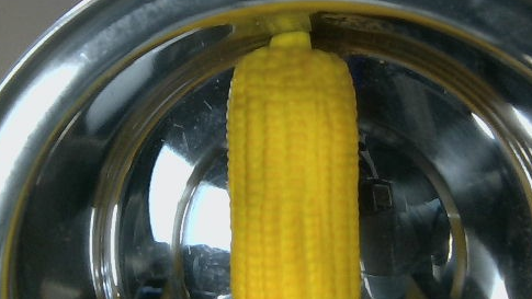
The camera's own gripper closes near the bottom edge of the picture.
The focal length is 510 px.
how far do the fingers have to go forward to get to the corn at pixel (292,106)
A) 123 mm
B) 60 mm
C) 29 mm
C

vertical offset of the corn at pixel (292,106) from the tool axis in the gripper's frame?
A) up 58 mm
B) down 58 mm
A

